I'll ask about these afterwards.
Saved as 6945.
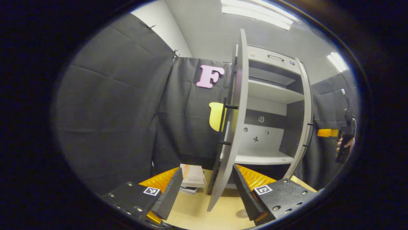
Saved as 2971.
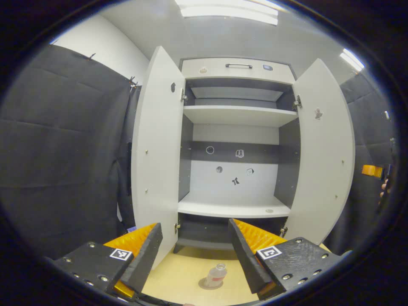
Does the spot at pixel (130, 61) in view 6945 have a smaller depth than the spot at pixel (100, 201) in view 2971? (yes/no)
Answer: yes
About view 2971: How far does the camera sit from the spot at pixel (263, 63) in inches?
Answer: ~19 in
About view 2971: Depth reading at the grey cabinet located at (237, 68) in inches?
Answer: ~20 in
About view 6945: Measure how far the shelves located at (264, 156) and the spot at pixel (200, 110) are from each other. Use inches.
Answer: ~30 in
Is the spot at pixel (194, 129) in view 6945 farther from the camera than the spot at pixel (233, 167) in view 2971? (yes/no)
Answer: yes
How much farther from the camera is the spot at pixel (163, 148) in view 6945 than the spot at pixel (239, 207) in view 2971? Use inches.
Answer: 18 in
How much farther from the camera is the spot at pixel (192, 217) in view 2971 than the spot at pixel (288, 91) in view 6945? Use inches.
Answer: 12 in
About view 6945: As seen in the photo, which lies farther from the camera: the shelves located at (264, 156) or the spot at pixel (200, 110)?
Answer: the spot at pixel (200, 110)
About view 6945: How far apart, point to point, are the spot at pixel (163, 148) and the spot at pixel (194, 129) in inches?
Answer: ~17 in
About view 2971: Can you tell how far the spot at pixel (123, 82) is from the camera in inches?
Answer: ~43 in
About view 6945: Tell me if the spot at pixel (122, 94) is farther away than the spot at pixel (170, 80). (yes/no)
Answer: no
